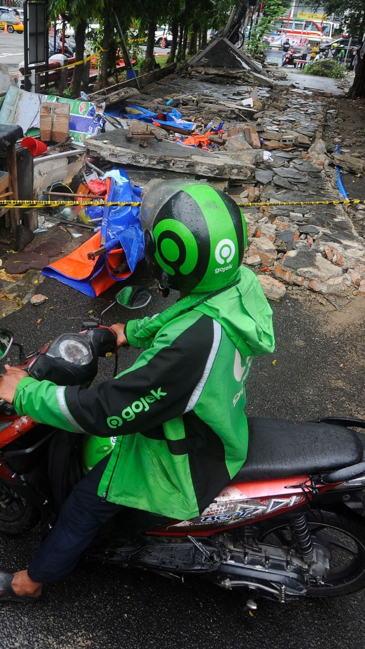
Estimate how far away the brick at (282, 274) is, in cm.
524.2
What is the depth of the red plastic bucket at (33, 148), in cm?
633.2
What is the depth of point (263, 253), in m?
5.492
